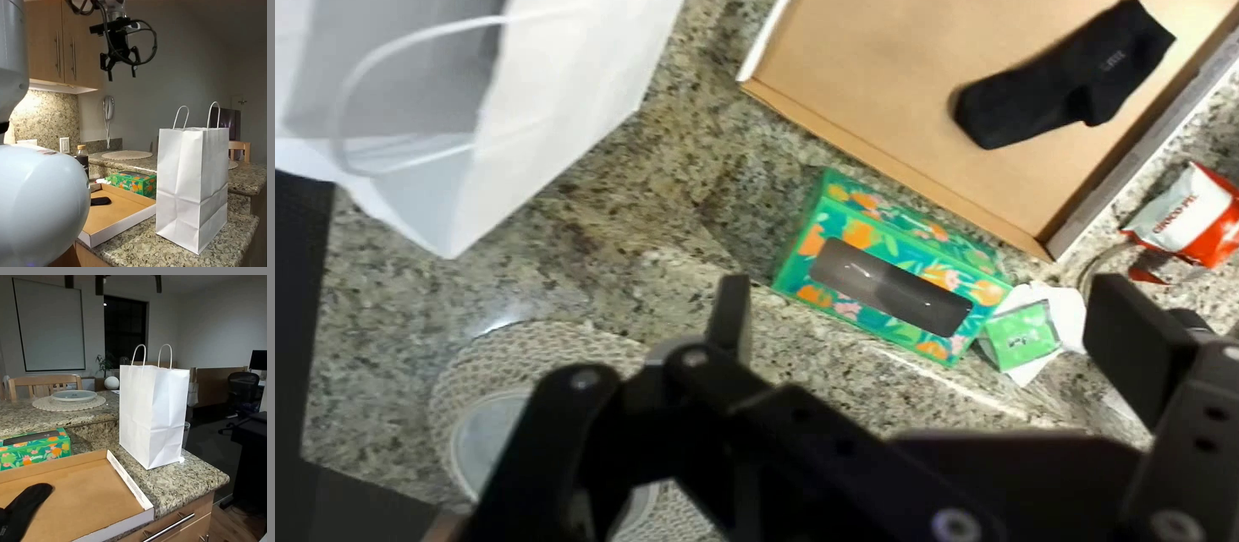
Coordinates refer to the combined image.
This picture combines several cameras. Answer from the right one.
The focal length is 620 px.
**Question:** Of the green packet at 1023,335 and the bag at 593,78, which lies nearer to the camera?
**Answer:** bag

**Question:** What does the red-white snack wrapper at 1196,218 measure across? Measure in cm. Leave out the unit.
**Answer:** 9.1

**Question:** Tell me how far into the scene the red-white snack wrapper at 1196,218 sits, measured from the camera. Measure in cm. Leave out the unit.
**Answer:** 65.0

